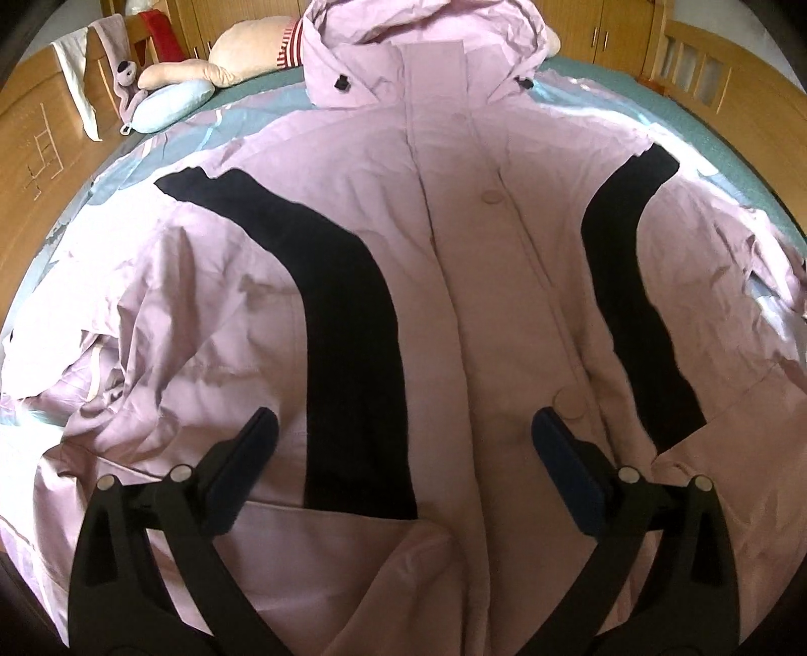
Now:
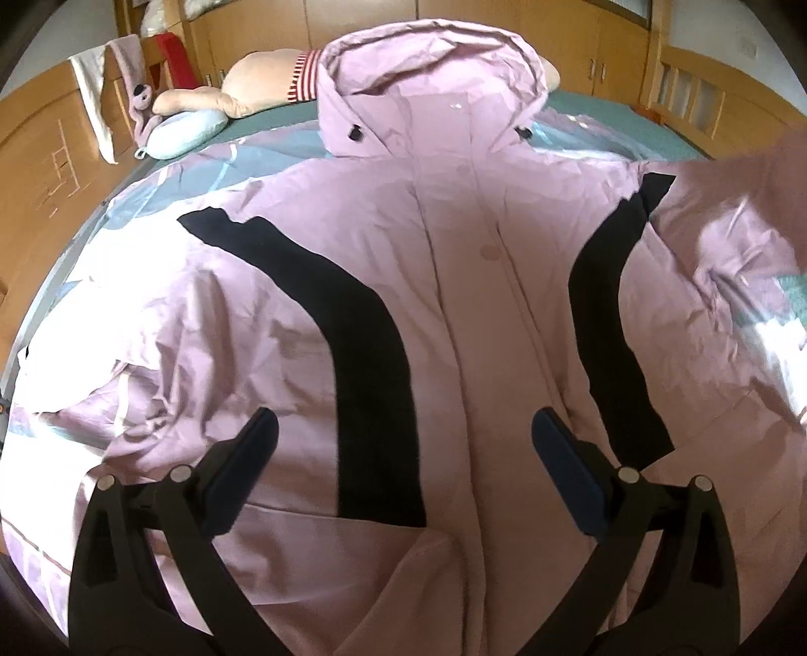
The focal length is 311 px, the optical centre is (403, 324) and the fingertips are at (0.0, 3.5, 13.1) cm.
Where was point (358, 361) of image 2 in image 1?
[336, 315]
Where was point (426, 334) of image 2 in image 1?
[418, 283]
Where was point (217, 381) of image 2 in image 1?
[177, 345]
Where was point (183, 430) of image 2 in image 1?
[138, 401]
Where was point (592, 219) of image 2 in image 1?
[603, 170]
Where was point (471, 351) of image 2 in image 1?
[472, 302]
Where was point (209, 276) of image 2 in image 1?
[178, 233]
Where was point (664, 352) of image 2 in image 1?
[690, 312]
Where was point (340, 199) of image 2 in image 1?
[324, 147]
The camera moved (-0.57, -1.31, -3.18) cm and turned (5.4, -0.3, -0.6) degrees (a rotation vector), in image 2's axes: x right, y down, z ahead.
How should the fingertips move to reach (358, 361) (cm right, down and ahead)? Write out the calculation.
Same point in image 1: (336, 315)
Lens distortion: small
Without the rotation = (336, 315) rotated by (-5.4, 0.3, 0.6) degrees = (338, 344)
Parallax in x = 338 - 358 = -20 px
Pixels from centre = 338 - 403 = -65 px
Depth = (focal length * move right - pixels from centre * move ahead) / parallax = (311 * (-0.57) - (-65) * (-3.18)) / (-20) = (-177.27 - 206.7) / (-20) = -383.97 / (-20) = 19.2 cm
Right of the camera = (x - centre x) * depth / focal length = (358 - 403) * 19.2 / 311 = -2.8 cm
Down from the camera = (y - centre y) * depth / focal length = (361 - 324) * 19.2 / 311 = 2.3 cm
Offset = (right, down, depth) - fingertips = (-2.8, 2.3, 19.2) - (0.0, 3.5, 13.1) = (-2.8, -1.2, 6.1) cm
Between the fingers? no
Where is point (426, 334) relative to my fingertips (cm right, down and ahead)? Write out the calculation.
Same point in image 1: (418, 283)
Lens distortion: small
Without the rotation = (418, 283) rotated by (-5.4, 0.3, 0.6) degrees = (420, 313)
Parallax in y = 313 - 334 = -21 px
Pixels from centre = 313 - 324 = -11 px
Depth = (focal length * move down - pixels from centre * move ahead) / parallax = (311 * (-1.31) - (-11) * (-3.18)) / (-21) = (-407.41 - 34.98) / (-21) = -442.39 / (-21) = 21.1 cm
Right of the camera = (x - centre x) * depth / focal length = (426 - 403) * 21.1 / 311 = 1.6 cm
Down from the camera = (y - centre y) * depth / focal length = (334 - 324) * 21.1 / 311 = 0.7 cm
Offset = (right, down, depth) - fingertips = (1.6, 0.7, 21.1) - (0.0, 3.5, 13.1) = (1.6, -2.8, 8.0) cm
Between the fingers? no
